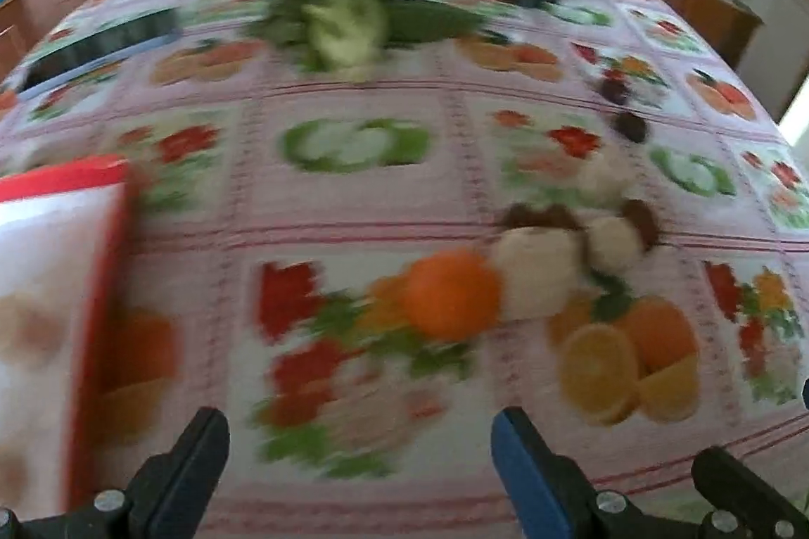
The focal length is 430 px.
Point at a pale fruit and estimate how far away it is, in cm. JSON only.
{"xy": [541, 271], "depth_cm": 15.2}
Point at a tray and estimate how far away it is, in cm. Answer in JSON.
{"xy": [13, 208], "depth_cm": 19.8}
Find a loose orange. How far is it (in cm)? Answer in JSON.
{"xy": [453, 293], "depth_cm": 15.0}
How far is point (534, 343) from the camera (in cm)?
17.0
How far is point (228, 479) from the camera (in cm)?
14.4
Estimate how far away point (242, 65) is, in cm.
27.5
